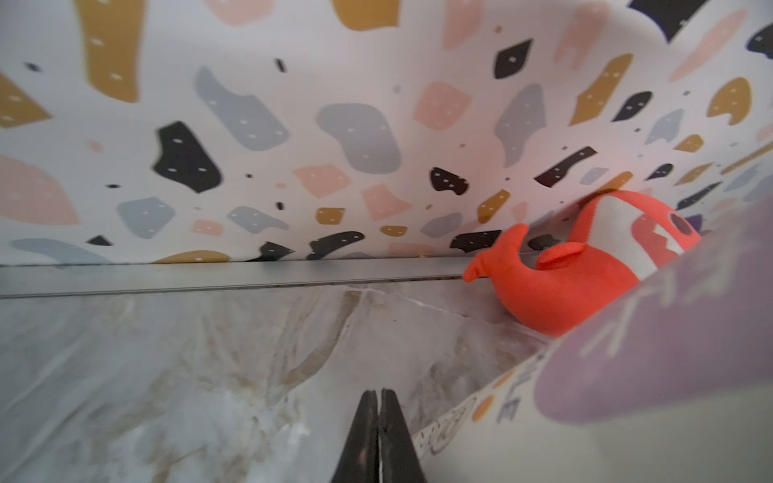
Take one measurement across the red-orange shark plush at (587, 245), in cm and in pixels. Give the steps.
Actual size ~ 16.6 cm
Edge pixels: (503, 304), (656, 199)
Size in pixels = sqrt((656 - 503)**2 + (304 - 199)**2) = 186 px
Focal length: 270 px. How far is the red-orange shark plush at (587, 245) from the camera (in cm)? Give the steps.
Distance = focal length * actual size / size in pixels = 270 * 16.6 / 186 = 24.1 cm
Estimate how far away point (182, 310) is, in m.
0.183
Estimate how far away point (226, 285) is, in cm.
20.4
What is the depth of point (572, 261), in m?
0.236
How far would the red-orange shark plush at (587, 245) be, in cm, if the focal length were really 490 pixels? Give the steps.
Distance = focal length * actual size / size in pixels = 490 * 16.6 / 186 = 43.7 cm
